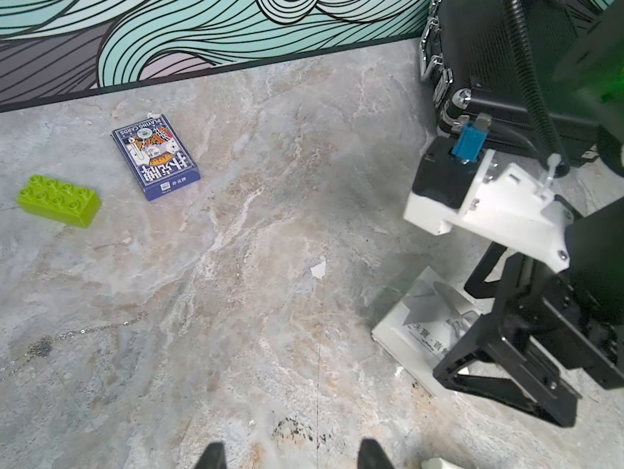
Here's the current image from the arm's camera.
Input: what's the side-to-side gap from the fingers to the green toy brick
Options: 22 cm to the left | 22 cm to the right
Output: 22 cm to the left
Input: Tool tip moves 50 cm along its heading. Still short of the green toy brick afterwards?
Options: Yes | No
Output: No
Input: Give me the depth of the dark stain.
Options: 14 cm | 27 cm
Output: 27 cm
